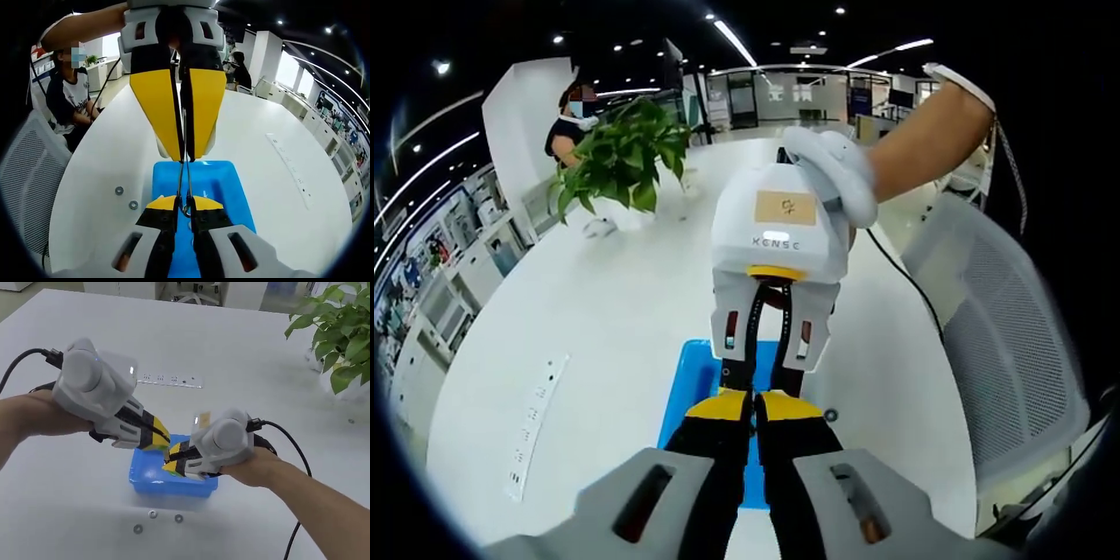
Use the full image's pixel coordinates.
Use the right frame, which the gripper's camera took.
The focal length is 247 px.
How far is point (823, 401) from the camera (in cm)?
24.2
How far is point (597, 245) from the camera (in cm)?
57.7
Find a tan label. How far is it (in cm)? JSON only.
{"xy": [786, 207], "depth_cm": 10.0}
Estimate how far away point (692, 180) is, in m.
0.696
